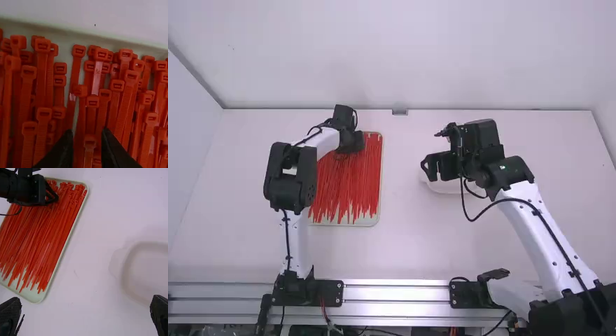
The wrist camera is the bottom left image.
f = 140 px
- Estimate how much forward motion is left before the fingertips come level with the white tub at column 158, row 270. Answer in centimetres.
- 19.0 cm
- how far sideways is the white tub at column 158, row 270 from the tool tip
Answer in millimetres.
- 163 mm to the right
